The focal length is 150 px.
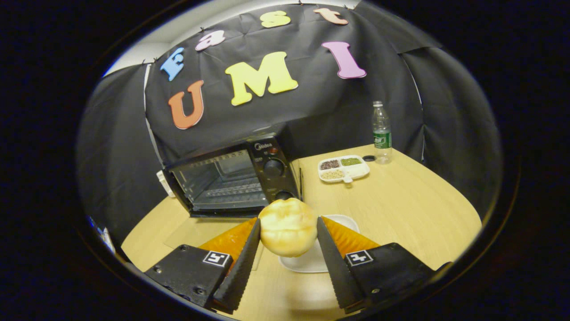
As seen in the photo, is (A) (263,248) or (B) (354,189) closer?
(A) (263,248)

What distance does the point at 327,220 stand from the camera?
13.3 cm

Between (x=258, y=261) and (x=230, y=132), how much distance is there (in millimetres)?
689

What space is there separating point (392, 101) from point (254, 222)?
2.849 ft

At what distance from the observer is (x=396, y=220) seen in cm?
20.6

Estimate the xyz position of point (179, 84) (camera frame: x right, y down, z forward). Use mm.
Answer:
(-728, -609, 613)

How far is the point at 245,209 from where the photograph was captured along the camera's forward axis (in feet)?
1.05

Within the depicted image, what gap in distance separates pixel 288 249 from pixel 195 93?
0.96m

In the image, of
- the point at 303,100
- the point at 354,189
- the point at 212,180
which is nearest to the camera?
the point at 354,189

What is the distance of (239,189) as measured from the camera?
416 mm

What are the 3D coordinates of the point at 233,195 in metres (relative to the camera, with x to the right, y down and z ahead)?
(-0.157, 0.108, 0.393)

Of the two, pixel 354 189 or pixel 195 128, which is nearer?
pixel 354 189

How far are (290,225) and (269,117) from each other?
640 millimetres

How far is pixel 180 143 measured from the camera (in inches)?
29.51

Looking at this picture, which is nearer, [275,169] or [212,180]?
[275,169]

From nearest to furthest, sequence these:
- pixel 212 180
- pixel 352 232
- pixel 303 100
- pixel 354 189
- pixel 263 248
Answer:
1. pixel 352 232
2. pixel 263 248
3. pixel 354 189
4. pixel 212 180
5. pixel 303 100

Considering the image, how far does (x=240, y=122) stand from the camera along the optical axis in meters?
0.69

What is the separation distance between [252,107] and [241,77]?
8.81 inches

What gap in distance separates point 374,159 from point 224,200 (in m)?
0.53

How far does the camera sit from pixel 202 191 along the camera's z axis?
396mm

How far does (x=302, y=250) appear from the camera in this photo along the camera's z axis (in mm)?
111

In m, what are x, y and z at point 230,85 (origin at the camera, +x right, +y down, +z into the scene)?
(-0.307, -0.486, 0.636)

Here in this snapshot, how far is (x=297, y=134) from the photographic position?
0.68m
